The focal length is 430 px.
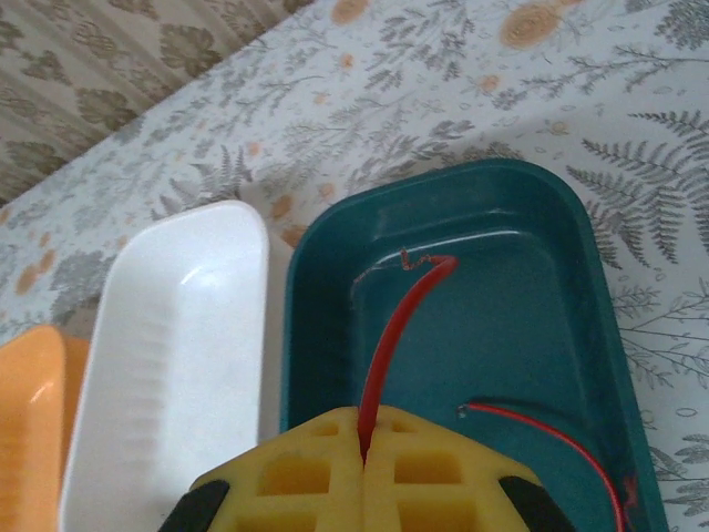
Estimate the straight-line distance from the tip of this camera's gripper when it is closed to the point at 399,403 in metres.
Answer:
0.181

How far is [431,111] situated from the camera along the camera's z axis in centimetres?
33.1

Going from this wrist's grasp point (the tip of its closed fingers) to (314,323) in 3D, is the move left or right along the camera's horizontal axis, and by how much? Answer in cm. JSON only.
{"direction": "left", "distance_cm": 2.8}

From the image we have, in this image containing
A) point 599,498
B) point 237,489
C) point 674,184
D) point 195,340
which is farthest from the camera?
point 195,340

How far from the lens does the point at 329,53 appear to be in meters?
0.405

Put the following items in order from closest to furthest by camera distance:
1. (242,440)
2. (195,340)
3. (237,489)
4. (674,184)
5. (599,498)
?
(237,489) → (599,498) → (674,184) → (242,440) → (195,340)

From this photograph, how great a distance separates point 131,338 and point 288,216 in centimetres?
16.2

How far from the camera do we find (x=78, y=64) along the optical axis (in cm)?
47.7

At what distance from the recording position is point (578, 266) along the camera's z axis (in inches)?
8.11

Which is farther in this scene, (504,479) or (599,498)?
(599,498)

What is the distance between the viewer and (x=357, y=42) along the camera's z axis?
0.393 metres

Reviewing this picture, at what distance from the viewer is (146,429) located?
13.63 inches

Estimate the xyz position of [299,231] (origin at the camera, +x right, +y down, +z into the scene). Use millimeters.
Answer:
(-47, -28, 353)

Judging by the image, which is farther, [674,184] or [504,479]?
[674,184]

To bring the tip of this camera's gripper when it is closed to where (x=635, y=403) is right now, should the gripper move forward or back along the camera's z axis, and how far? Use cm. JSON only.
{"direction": "forward", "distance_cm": 6.8}

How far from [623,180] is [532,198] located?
2.74 inches

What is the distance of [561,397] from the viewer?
227mm

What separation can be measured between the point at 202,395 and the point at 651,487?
0.298 m

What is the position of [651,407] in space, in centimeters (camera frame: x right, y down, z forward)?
(14.6, 7.0, 21.2)

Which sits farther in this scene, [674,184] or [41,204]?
[41,204]

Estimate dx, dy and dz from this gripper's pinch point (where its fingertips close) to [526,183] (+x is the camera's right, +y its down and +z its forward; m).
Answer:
(0.084, -0.077, 0.125)

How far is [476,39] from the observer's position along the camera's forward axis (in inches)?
13.08

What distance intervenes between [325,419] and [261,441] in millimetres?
177

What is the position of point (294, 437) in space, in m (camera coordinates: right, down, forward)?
(-0.011, 0.031, 0.077)

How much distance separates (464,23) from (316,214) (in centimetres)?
19.3

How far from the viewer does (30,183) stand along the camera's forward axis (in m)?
0.621

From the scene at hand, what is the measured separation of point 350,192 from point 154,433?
250 mm
